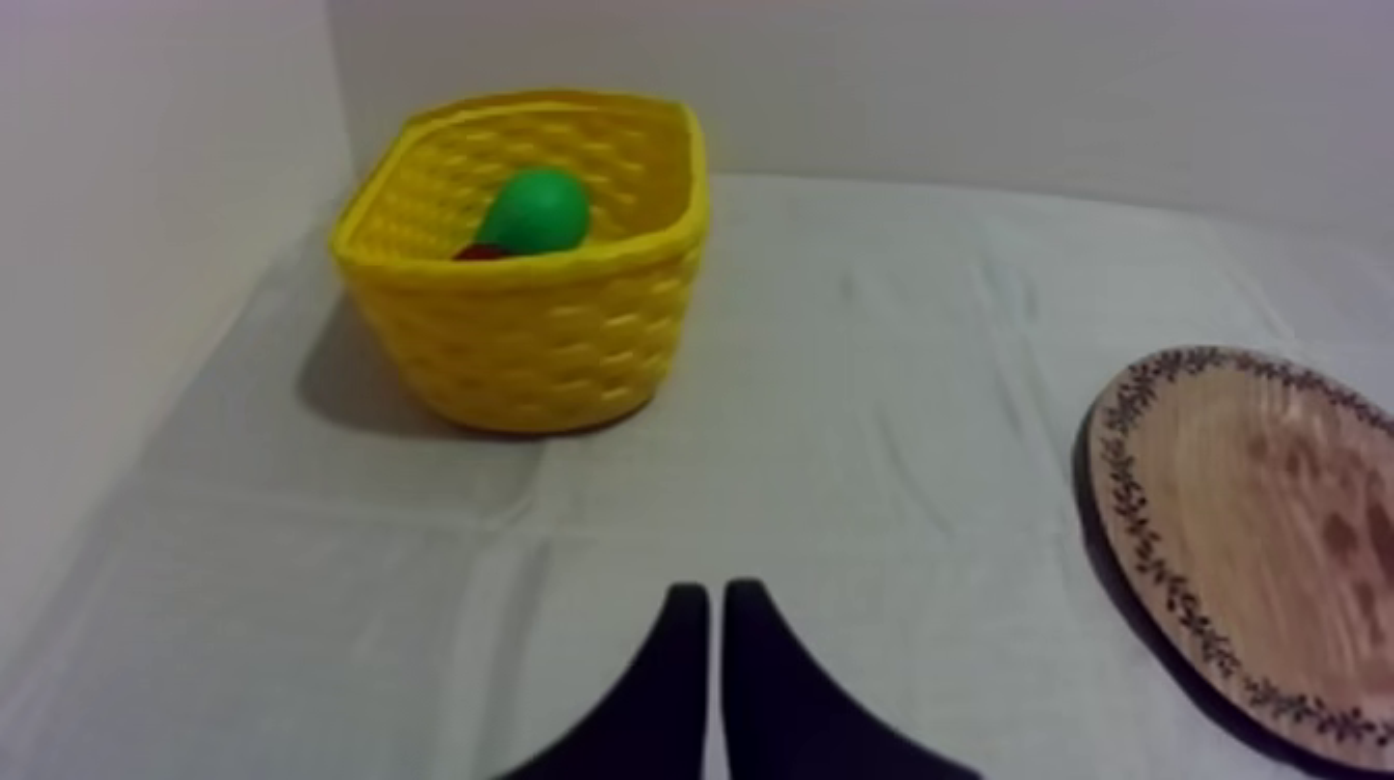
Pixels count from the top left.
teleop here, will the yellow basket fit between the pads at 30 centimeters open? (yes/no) yes
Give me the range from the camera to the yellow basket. roughly 34.9 centimeters
